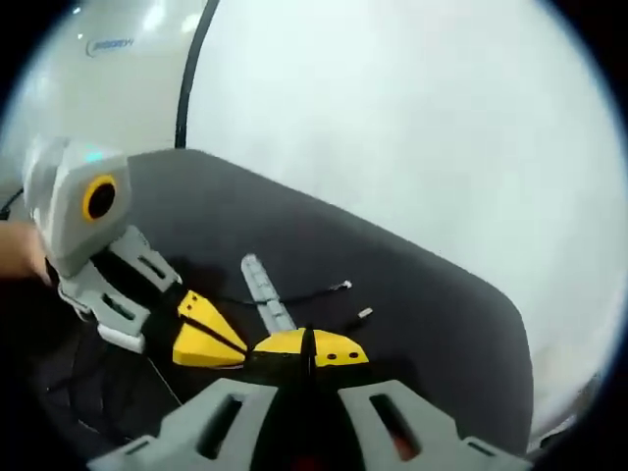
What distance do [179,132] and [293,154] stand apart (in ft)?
2.31

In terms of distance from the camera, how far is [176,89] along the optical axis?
60.8 cm

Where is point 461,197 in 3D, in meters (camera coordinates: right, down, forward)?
(0.243, -0.061, 0.268)

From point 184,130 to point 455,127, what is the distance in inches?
39.01

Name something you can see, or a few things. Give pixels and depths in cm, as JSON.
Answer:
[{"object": "white wall", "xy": [412, 127], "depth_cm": 28.1}, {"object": "rack", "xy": [265, 294], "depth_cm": 17.2}]

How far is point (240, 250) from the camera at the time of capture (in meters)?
0.23

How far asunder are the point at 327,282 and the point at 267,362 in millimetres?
149

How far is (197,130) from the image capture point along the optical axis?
2.189 feet

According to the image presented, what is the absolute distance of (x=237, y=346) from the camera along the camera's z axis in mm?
122

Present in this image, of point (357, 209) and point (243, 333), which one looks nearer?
point (243, 333)

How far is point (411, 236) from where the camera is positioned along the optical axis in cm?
34.2

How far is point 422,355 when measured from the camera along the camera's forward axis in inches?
5.74

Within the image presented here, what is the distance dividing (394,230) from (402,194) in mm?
67

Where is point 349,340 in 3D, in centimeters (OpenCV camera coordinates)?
(1.9, 5.3, 9.3)

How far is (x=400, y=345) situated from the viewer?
15.5cm

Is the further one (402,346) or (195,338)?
(402,346)

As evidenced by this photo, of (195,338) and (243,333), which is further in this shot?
(243,333)

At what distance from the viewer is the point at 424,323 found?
0.18 m
